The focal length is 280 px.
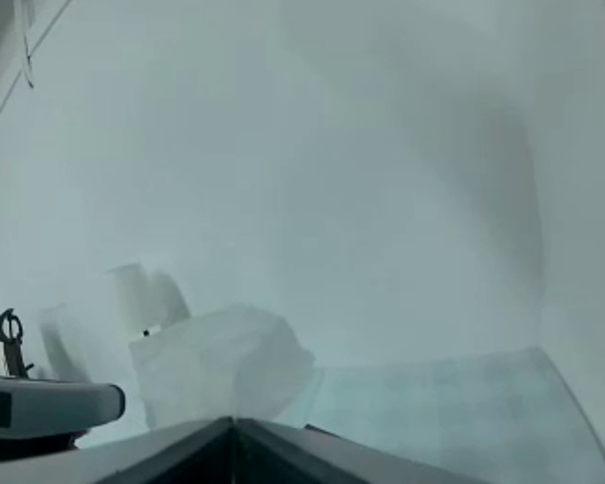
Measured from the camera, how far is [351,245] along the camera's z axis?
589 mm

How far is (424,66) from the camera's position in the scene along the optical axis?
48.9 centimetres

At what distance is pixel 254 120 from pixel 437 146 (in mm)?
365

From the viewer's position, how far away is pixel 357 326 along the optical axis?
0.61 meters

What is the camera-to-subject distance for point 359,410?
0.49 metres

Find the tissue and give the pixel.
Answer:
[221, 359]

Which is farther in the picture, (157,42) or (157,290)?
(157,290)

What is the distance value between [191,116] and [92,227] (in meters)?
0.53

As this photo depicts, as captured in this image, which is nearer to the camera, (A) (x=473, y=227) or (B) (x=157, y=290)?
(A) (x=473, y=227)

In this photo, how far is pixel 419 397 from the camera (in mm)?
485

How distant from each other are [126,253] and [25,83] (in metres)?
0.94

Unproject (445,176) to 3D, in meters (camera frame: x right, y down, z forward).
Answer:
(0.266, -0.122, 0.519)

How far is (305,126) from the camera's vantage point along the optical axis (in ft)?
1.86

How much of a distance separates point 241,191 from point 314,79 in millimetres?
281

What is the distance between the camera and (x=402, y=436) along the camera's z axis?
15.93 inches

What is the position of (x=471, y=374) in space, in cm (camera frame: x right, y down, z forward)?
(34.4, 24.7, 50.3)

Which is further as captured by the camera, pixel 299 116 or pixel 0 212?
pixel 0 212

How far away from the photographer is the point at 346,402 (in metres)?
0.52
